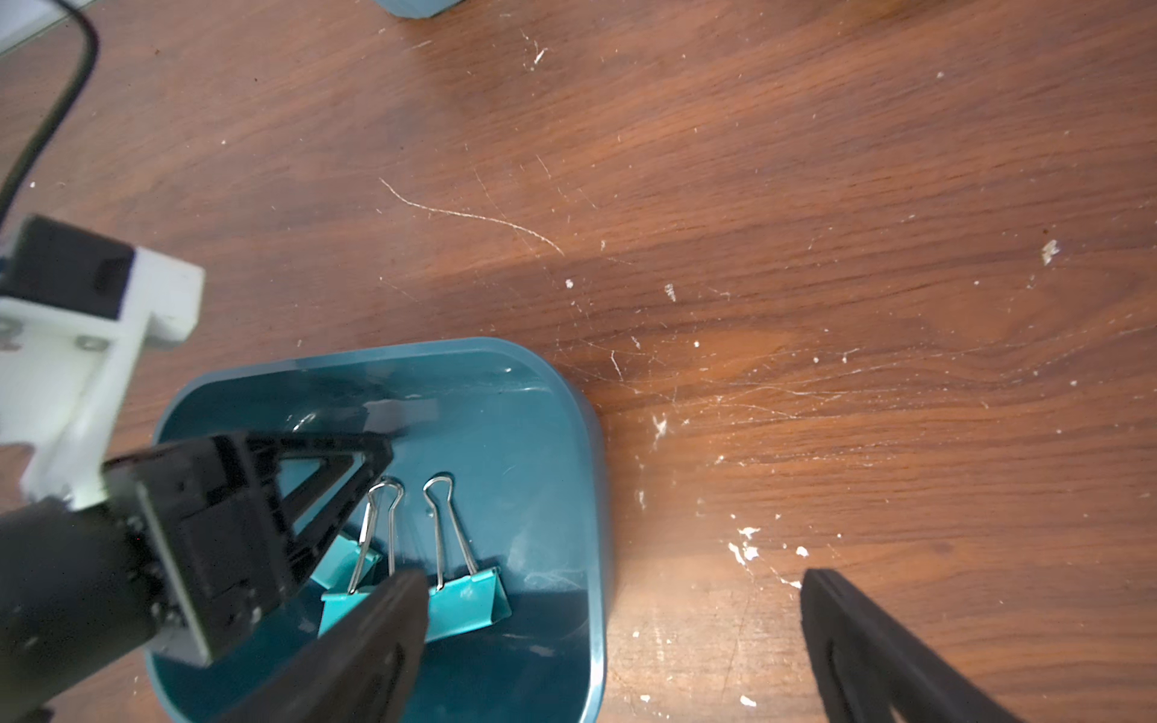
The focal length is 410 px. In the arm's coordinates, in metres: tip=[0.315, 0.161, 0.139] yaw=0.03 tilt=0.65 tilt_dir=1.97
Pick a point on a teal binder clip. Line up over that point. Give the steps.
Teal binder clip: pixel (467, 600)
Where the gripper would land: (660, 502)
Error right in the image ≈ -0.104 m
Error up in the image ≈ -0.053 m
Image right, in the arm's axes = (cos(yaw), sin(yaw)) = (cos(0.03), sin(0.03)) = (1.000, 0.030)
Image up, in the arm's axes = (-sin(yaw), cos(yaw)) = (-0.030, 1.000)
Move = error right × image right + error up × image up = -0.104 × (1.000, 0.030) + (-0.053) × (-0.030, 1.000) = (-0.102, -0.056) m
Target = tip + move = (0.315, 0.161) + (-0.102, -0.056) = (0.213, 0.105) m
Length of the move = √((-0.102)² + (-0.056)²) = 0.116 m
Already lined up (within 0.02 m)? 0.116 ≥ 0.02, so no
